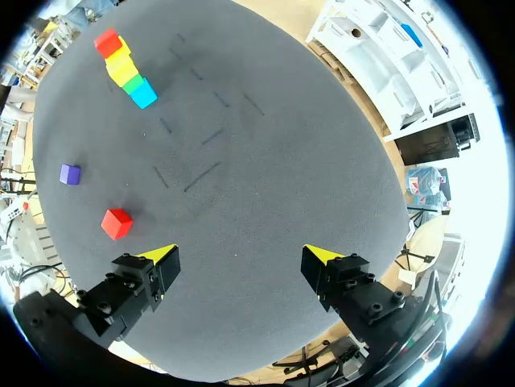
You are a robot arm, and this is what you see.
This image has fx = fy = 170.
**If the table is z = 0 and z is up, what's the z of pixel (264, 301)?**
0.0 inches

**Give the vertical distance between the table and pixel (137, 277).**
5.9 inches

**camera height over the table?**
8.4 inches

